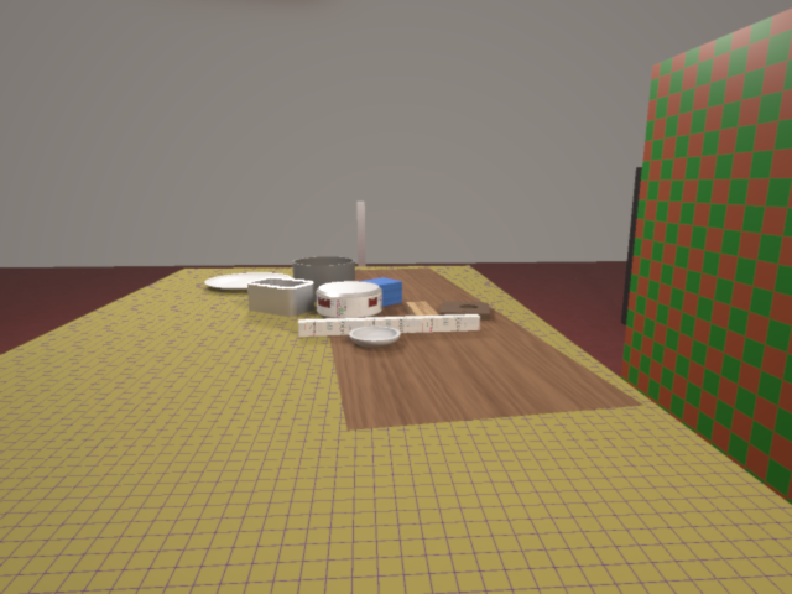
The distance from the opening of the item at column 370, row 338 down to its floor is 0.3 in.
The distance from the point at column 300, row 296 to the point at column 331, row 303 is 2.1 in.
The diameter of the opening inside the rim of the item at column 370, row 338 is 1.9 in.
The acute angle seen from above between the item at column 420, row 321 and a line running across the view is 7°.
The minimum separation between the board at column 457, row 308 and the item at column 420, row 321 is 1.4 in.
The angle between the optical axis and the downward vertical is 78°.
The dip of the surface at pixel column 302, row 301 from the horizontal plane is 90°.
